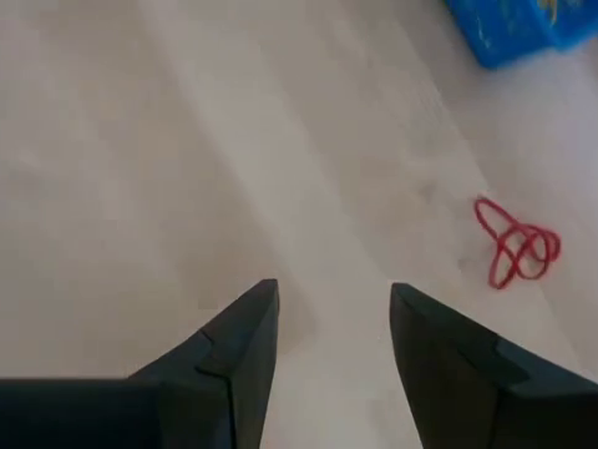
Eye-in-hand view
Q: Range to the surface at (310,155) in centimeters?
A: 22.2
Q: Along the viewing direction, how far away is the surface at (400,117) in centimeters?
A: 24.1
Q: How distant is the surface at (287,261) from the surface at (400,117) in centimeters?
A: 11.0
